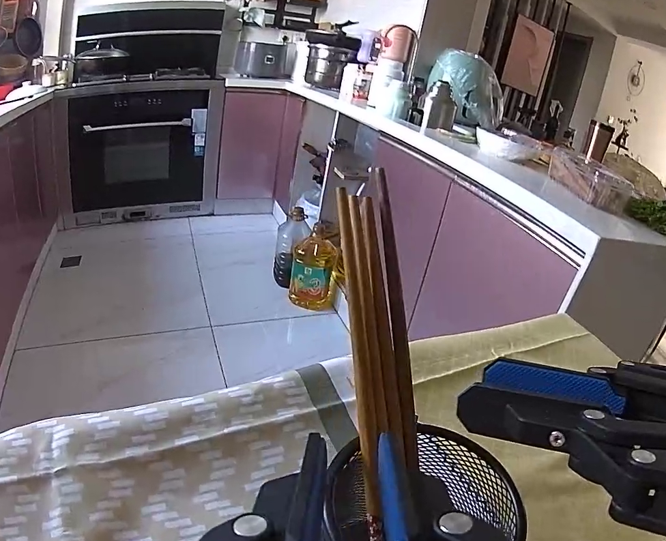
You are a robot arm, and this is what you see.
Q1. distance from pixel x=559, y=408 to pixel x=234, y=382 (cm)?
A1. 125.1 cm

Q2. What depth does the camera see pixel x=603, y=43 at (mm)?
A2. 3282 mm

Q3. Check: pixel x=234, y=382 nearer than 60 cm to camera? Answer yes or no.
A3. no

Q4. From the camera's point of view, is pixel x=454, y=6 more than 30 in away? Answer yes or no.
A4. yes

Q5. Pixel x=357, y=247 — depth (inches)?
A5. 6.7 in

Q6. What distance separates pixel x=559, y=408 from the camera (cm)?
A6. 11.7 cm

